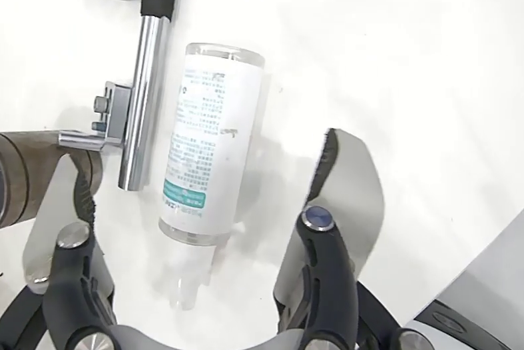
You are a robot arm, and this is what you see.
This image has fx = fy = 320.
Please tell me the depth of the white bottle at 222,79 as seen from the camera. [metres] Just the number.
0.15
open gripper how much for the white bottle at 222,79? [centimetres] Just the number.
4
